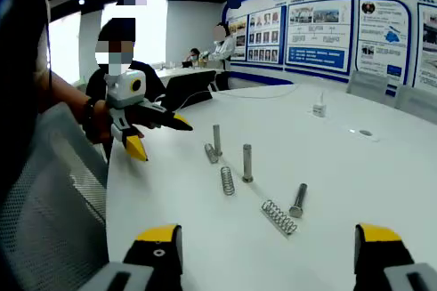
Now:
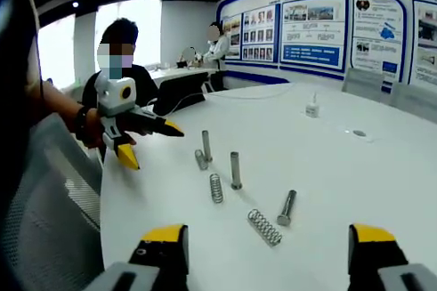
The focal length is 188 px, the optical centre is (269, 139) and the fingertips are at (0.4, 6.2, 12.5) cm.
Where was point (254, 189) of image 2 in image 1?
[265, 182]
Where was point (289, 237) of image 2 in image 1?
[302, 227]
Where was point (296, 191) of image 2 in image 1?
[306, 185]
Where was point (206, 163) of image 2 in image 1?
[216, 157]
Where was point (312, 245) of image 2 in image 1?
[324, 237]
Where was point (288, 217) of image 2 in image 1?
[301, 209]
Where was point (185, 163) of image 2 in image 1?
[195, 156]
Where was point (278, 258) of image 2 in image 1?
[289, 250]
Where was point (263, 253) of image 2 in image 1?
[276, 244]
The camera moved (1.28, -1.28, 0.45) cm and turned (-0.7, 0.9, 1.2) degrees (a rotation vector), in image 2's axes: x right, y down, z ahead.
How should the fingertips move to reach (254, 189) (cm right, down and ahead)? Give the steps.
In image 1: (265, 182)
Lens distortion: small
With the camera's turn undone = (265, 182) rotated by (0.7, -0.9, -1.2) degrees = (263, 180)
Shift in x = 263 - 254 = 9 px, too small to triangulate
Estimated depth ~ 27.3 cm
Right of the camera ~ -2.2 cm
Down from the camera ~ 7.5 cm
Offset = (right, down, depth) - fingertips = (-2.2, 7.5, 27.3) - (0.4, 6.2, 12.5) = (-2.6, 1.3, 14.8) cm
Would the fingertips close on that exact spot? no
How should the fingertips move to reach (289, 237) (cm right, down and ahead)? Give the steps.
In image 1: (302, 227)
Lens distortion: too large to triangulate
Estimated depth ~ 19.6 cm
Right of the camera ~ 2.3 cm
Down from the camera ~ 11.4 cm
Offset = (right, down, depth) - fingertips = (2.3, 11.4, 19.6) - (0.4, 6.2, 12.5) = (1.9, 5.2, 7.1) cm
Would the fingertips close on that exact spot? no
